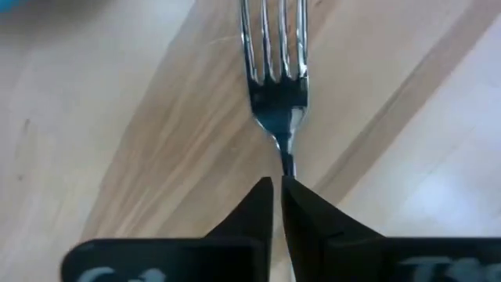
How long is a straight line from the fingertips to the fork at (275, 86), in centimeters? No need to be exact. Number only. 4
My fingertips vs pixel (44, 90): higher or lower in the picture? lower
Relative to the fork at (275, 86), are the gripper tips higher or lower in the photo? lower
